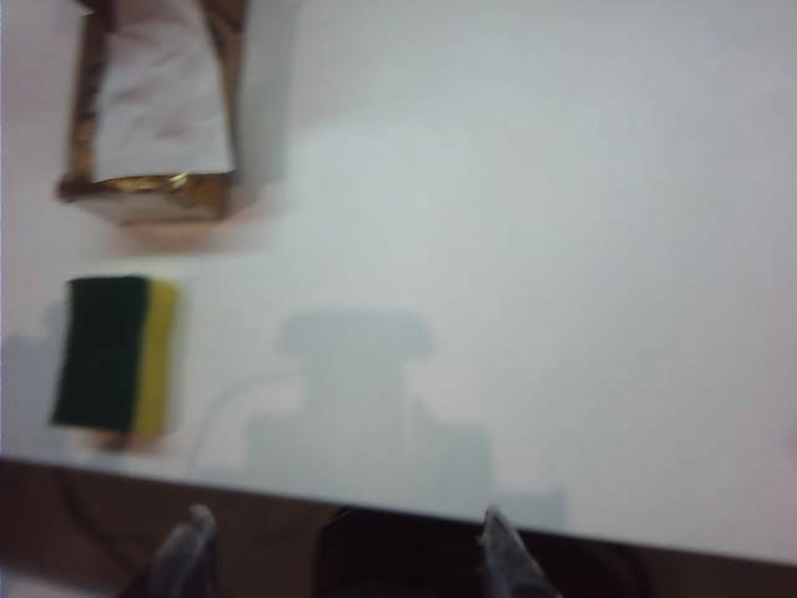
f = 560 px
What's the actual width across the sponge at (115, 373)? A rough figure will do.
Approximately 7 cm.
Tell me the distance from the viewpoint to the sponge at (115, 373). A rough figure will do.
Approximately 36 cm.
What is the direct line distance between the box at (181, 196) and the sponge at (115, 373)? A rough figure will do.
Approximately 12 cm.
